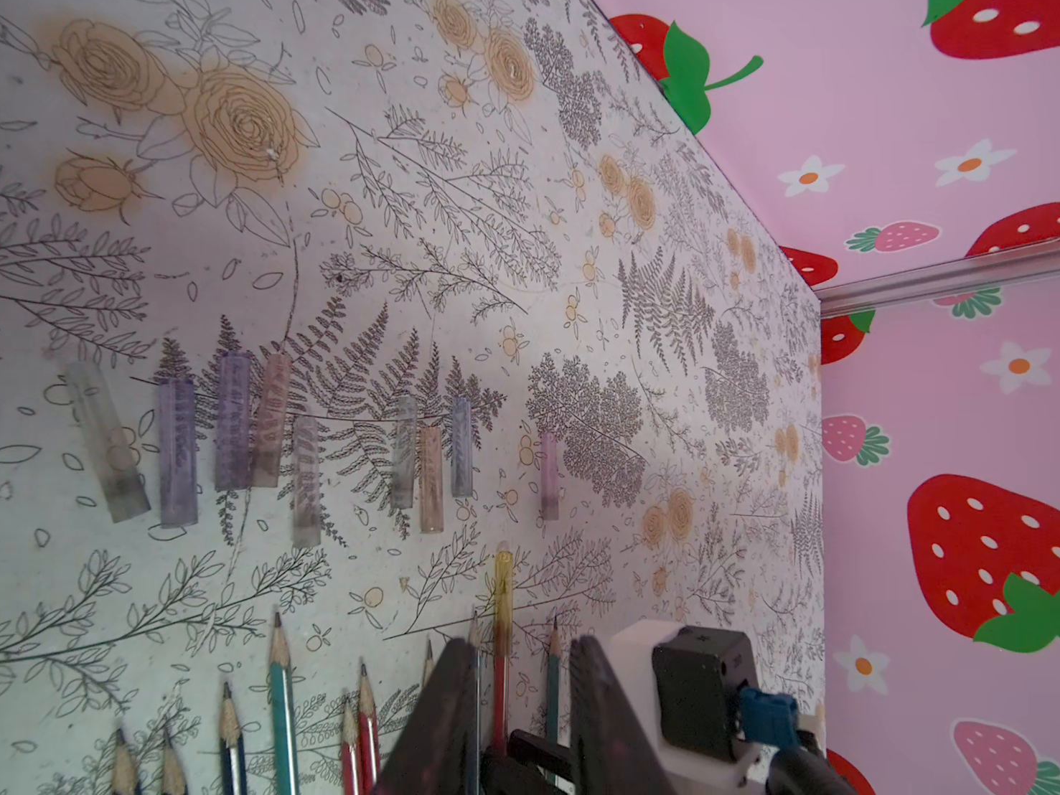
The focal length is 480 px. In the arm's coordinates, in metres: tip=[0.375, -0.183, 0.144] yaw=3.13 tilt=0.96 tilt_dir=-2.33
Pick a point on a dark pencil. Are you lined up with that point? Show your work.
Dark pencil: pixel (231, 733)
Going straight down, the gripper lands at: (293, 564)
Error right in the image ≈ -0.017 m
Error up in the image ≈ -0.049 m
Image right, in the arm's axes = (cos(yaw), sin(yaw)) = (cos(3.13), sin(3.13)) = (-1.000, 0.012)
Image up, in the arm's axes = (-sin(yaw), cos(yaw)) = (-0.012, -1.000)
Move = error right × image right + error up × image up = -0.017 × (-1.000, 0.012) + (-0.049) × (-0.012, -1.000) = (0.018, 0.049) m
Target = tip + move = (0.375, -0.183) + (0.018, 0.049) = (0.393, -0.134) m
Distance to move = √(0.018² + 0.049²) = 0.052 m
Lined up (within 0.02 m)? 0.052 ≥ 0.02, so no
